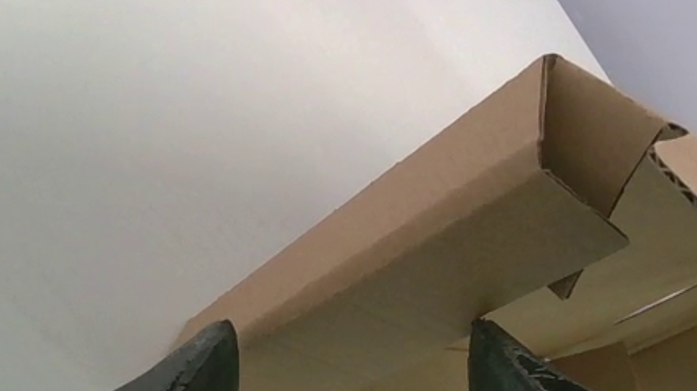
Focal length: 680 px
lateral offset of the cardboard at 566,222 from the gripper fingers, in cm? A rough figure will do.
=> That's 4 centimeters right.
